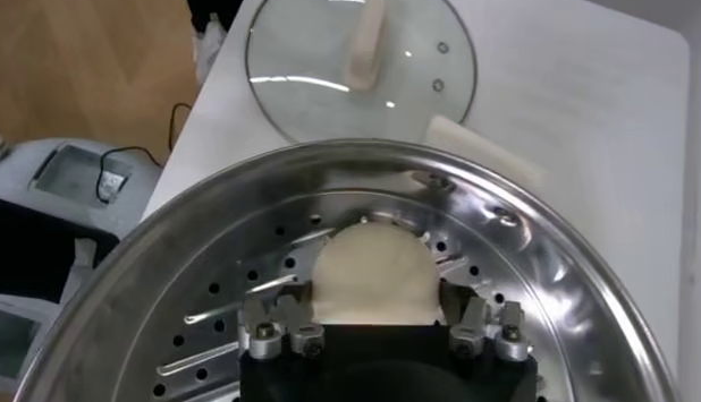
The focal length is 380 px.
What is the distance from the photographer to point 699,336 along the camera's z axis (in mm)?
402

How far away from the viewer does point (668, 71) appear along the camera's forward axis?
1.678ft

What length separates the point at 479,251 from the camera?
0.246 metres

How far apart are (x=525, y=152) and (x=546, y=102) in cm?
8.0

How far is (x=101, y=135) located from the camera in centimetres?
119.9

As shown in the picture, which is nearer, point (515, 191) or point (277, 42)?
point (515, 191)

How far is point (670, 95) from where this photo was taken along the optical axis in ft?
1.644

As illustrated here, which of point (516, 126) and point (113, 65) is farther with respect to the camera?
point (113, 65)

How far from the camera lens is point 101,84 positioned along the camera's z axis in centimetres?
124.1

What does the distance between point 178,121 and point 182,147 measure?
0.934 metres

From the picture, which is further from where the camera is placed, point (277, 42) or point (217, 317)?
point (277, 42)

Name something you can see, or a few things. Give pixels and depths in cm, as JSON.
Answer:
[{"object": "tray", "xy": [208, 319], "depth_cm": 23.0}, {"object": "baozi", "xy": [371, 278], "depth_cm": 23.2}]

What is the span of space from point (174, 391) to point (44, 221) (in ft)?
2.424

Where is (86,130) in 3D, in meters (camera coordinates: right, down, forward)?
(-0.831, -0.222, 1.196)

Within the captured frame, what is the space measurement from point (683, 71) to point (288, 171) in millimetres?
612

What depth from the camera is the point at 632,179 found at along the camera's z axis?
46.0 centimetres

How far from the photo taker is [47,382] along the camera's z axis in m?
0.159

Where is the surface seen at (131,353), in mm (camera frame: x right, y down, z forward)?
(-122, 85, 209)
